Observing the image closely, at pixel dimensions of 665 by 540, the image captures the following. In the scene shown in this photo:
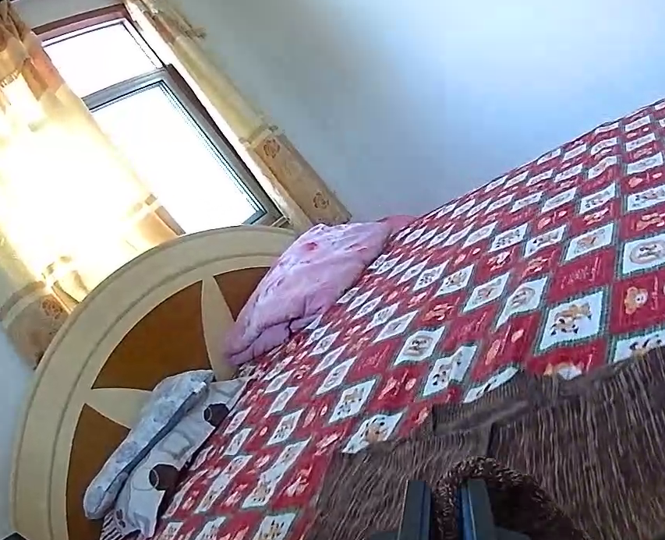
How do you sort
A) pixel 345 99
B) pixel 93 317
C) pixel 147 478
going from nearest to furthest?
pixel 147 478
pixel 93 317
pixel 345 99

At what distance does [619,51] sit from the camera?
1692 mm

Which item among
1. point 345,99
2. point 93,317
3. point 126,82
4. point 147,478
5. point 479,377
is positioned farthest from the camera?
point 345,99

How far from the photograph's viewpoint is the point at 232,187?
2.17 meters

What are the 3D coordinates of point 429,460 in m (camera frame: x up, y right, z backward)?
(-0.181, 0.090, -0.425)

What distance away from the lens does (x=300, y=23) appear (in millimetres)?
2373

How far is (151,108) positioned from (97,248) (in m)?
0.83

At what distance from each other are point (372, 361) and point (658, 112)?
0.95m

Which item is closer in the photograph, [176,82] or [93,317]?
[93,317]

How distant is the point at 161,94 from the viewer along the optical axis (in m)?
2.13

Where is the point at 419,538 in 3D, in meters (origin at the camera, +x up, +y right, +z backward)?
(-0.054, 0.016, -0.085)

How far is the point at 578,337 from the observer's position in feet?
1.43

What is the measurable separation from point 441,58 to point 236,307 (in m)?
1.48

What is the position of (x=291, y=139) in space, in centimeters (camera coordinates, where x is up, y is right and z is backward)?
(68.5, -23.1, -245.7)

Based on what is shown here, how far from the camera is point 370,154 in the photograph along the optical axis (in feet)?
8.32

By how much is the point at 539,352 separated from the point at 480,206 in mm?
846

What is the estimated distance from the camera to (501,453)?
0.36 meters

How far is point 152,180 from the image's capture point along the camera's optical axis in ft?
6.17

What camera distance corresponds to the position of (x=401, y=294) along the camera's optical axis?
1.03 m

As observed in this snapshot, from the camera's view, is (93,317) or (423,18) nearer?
(93,317)

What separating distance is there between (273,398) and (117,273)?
0.83 metres

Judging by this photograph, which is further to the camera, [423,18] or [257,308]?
[423,18]

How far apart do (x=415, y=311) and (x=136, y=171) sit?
4.455 ft
